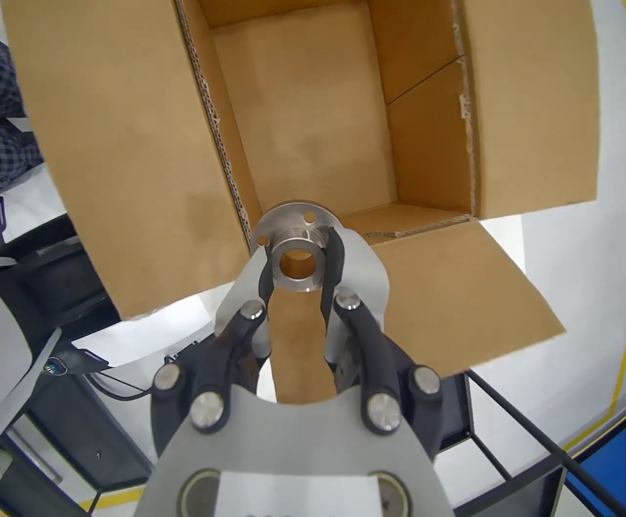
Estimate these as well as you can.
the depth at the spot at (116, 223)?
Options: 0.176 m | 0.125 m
0.176 m
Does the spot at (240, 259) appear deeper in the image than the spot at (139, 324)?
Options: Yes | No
No
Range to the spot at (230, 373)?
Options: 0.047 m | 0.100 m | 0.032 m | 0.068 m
0.068 m
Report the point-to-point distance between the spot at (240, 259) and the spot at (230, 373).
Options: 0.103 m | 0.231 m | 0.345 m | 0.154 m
0.154 m
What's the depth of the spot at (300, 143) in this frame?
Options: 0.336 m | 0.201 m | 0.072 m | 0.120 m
0.336 m
